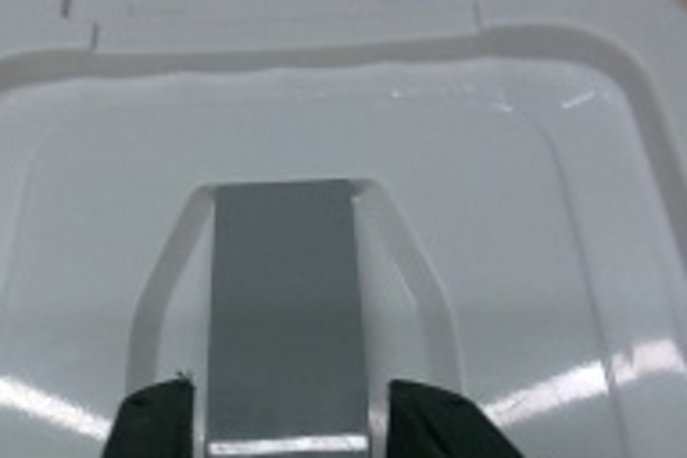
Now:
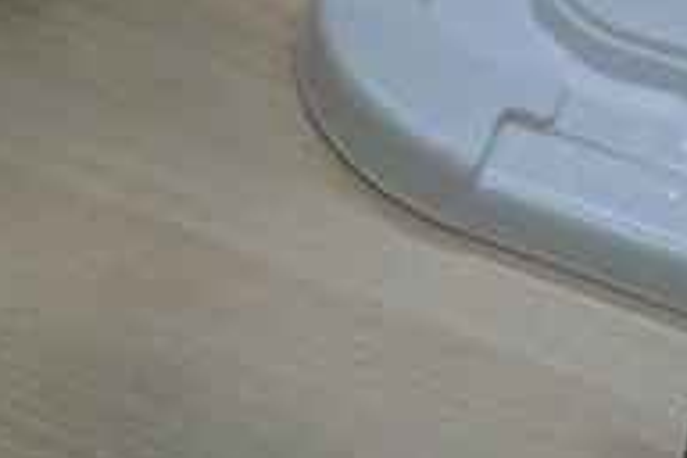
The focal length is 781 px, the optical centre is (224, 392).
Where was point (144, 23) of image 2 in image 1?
out of view
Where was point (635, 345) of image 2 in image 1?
out of view
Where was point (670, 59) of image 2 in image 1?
out of view
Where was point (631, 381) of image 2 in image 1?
out of view
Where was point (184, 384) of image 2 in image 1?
out of view
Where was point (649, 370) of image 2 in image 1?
out of view
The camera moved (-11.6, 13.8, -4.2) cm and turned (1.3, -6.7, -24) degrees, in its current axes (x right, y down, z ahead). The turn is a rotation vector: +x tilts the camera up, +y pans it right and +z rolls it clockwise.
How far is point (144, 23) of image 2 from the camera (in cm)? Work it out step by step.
Match in image 1: out of view, so can't triangulate
Depth by eye ≈ 14.7 cm
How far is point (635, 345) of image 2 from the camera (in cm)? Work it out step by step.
Match in image 1: out of view, so can't triangulate
Depth by eye ≈ 11.5 cm
